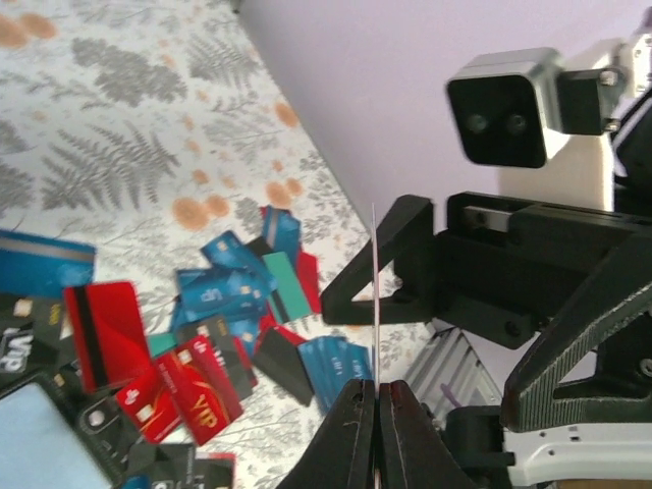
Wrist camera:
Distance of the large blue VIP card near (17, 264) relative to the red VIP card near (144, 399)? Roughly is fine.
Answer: about 14 cm
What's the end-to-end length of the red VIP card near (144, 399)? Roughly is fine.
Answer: about 5 cm
